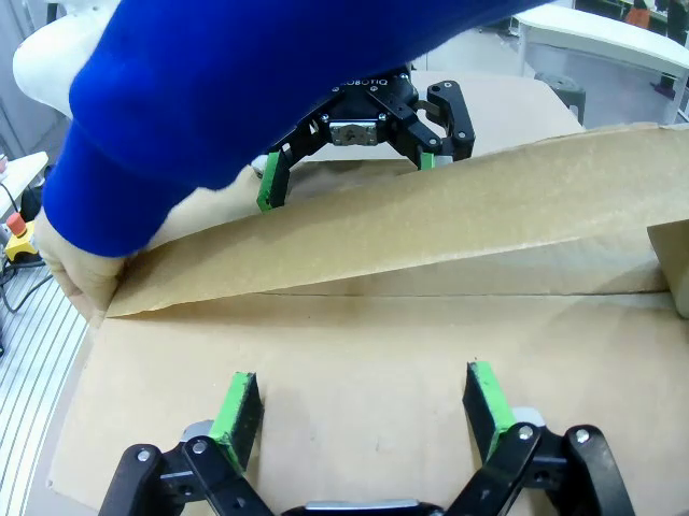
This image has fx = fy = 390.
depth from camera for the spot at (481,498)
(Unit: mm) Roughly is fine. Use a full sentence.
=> In camera coordinates, the spot at (481,498) has a depth of 77 mm.
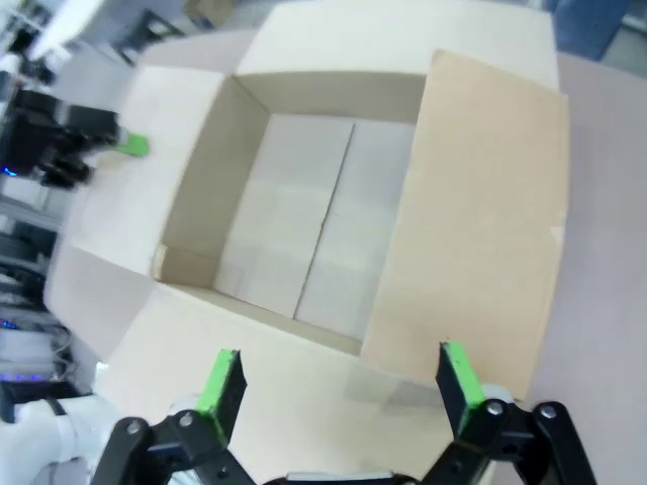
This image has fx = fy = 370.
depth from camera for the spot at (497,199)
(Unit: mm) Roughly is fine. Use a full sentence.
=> In camera coordinates, the spot at (497,199) has a depth of 228 mm.
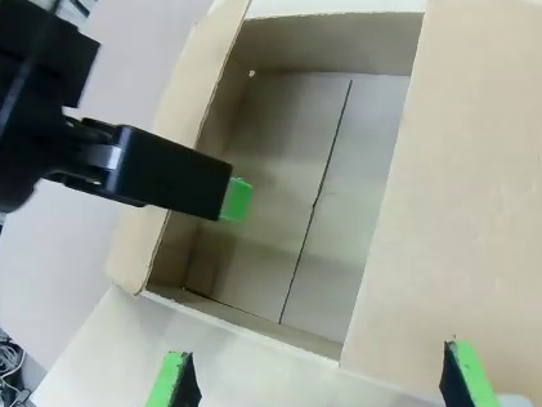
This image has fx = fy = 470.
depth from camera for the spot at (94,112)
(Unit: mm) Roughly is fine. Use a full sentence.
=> In camera coordinates, the spot at (94,112) has a depth of 637 mm.
